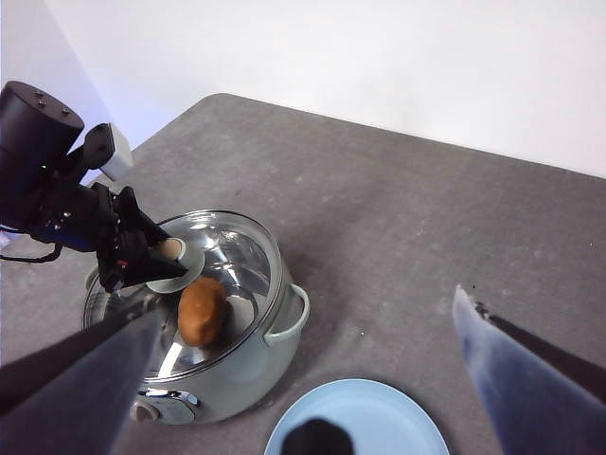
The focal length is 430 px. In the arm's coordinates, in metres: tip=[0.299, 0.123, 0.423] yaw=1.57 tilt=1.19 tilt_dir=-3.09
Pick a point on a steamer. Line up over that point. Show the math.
Steamer: at (238, 374)
Where the gripper would land: below the picture
Error right in the picture ≈ -0.112 m
Error up in the picture ≈ 0.146 m
Picture right, in the arm's axes = (cos(yaw), sin(yaw)) = (cos(1.57), sin(1.57)) = (0.001, 1.000)
Picture up, in the arm's axes = (-sin(yaw), cos(yaw)) = (-1.000, 0.001)
Move = error right × picture right + error up × picture up = -0.112 × (0.001, 1.000) + 0.146 × (-1.000, 0.001) = (-0.146, -0.112) m
Target = tip + move = (0.299, 0.123) + (-0.146, -0.112) = (0.153, 0.011) m
Length of the move = √((-0.146)² + (-0.112)²) = 0.184 m
Lined up to begin with (within 0.02 m)? 0.184 ≥ 0.02, so no
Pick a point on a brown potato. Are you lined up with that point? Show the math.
Brown potato: at (201, 311)
Where the gripper would land: below the picture
Error right in the picture ≈ -0.163 m
Error up in the picture ≈ 0.220 m
Picture right, in the arm's axes = (cos(yaw), sin(yaw)) = (cos(1.57), sin(1.57)) = (0.001, 1.000)
Picture up, in the arm's axes = (-sin(yaw), cos(yaw)) = (-1.000, 0.001)
Move = error right × picture right + error up × picture up = -0.163 × (0.001, 1.000) + 0.220 × (-1.000, 0.001) = (-0.220, -0.163) m
Target = tip + move = (0.299, 0.123) + (-0.220, -0.163) = (0.079, -0.040) m
Length of the move = √((-0.220)² + (-0.163)²) = 0.274 m
Lined up (within 0.02 m)? 0.274 ≥ 0.02, so no
